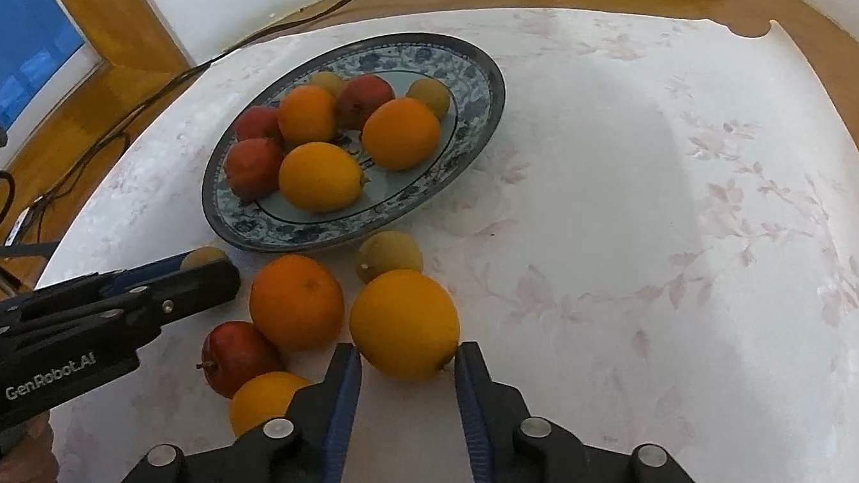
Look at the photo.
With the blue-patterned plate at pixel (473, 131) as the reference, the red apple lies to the left in the picture.
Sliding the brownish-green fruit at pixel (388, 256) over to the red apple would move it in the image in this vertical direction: down.
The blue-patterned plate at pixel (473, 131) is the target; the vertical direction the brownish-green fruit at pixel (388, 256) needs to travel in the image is up.
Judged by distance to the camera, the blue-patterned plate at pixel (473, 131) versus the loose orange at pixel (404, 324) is farther.
